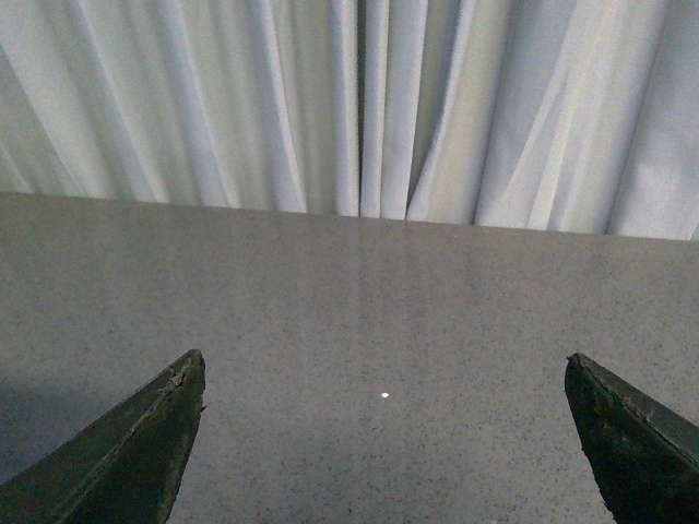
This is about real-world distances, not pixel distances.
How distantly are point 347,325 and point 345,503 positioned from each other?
195 millimetres

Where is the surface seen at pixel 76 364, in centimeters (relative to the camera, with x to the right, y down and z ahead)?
(-27.8, 9.9, 44.0)

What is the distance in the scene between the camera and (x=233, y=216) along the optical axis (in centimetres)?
72.5

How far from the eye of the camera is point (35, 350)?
45.5 centimetres

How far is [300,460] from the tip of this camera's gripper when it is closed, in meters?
0.274

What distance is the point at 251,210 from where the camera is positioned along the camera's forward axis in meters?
0.744

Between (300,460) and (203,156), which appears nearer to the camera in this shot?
(300,460)

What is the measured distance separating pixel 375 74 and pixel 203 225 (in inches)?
13.93

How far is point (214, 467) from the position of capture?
0.336m

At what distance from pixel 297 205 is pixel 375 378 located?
0.385 meters

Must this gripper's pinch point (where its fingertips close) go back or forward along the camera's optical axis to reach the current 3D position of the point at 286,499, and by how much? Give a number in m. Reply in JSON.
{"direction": "forward", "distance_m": 0.212}

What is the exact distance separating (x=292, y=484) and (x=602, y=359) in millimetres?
303

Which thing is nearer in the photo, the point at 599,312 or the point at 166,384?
the point at 166,384

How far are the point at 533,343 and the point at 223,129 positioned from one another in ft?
1.762

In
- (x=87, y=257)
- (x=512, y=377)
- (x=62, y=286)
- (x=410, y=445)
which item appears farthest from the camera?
(x=87, y=257)

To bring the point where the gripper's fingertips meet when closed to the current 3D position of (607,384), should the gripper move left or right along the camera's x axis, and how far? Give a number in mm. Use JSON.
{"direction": "right", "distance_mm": 43}

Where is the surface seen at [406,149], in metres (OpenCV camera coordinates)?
(0.078, -0.163, 0.598)

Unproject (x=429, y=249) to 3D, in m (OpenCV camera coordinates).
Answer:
(0.110, -0.024, 0.598)

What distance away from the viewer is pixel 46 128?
709 millimetres

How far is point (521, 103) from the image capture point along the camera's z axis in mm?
521

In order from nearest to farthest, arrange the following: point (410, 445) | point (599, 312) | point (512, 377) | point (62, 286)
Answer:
point (410, 445), point (512, 377), point (599, 312), point (62, 286)

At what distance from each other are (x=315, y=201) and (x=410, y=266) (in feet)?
0.755

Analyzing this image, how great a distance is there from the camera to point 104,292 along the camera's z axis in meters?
0.544

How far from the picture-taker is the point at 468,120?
57.8 cm

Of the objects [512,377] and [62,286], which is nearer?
[512,377]

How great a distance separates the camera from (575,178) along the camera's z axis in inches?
22.74

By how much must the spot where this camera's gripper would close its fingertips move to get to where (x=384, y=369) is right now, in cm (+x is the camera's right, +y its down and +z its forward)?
(2.6, 7.5, 31.3)
